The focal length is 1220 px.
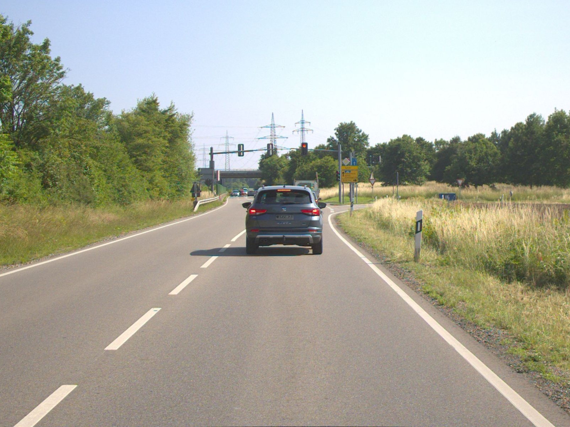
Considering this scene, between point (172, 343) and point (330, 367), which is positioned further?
point (172, 343)

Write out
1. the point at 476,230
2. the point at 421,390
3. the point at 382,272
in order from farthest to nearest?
the point at 476,230
the point at 382,272
the point at 421,390

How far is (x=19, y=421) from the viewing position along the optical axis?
8.01 metres

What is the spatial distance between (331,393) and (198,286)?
32.4 ft

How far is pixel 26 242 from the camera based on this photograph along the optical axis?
27040mm

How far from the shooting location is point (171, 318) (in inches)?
560

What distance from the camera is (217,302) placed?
16353mm

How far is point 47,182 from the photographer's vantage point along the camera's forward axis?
44602 millimetres

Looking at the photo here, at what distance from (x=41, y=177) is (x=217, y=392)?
36.5 metres

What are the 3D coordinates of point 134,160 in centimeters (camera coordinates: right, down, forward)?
(-801, -282, 6522)

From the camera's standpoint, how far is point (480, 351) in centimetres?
1153

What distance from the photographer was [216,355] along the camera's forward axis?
11.1 meters

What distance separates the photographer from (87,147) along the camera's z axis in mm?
56162

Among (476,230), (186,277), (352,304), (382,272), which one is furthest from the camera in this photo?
(476,230)

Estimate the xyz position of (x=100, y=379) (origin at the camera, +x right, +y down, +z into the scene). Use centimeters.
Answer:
(-147, 131, 974)

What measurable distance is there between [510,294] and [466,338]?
6618 mm

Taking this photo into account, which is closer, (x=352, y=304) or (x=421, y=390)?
(x=421, y=390)

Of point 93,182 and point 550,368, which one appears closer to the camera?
point 550,368

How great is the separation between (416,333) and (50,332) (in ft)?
12.6

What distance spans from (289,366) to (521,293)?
884 centimetres

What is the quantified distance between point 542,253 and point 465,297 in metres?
4.36

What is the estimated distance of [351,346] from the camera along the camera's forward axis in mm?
11891

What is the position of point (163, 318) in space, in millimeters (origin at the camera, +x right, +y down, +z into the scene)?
(-1414, 1210, 14208)
